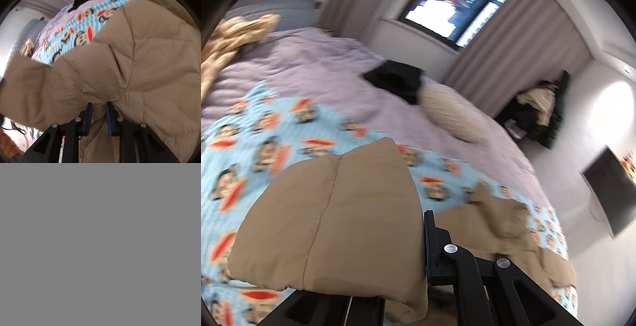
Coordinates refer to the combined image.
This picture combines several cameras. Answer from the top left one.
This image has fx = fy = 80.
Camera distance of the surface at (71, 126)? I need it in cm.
approximately 6.5 centimetres
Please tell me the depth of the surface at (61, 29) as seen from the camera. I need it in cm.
approximately 25.1 centimetres
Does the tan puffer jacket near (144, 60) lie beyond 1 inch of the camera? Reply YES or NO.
YES
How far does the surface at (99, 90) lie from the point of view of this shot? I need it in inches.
approximately 4.1 inches
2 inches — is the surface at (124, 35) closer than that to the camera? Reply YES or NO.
NO
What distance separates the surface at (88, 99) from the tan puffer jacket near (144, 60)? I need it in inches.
approximately 3.6 inches
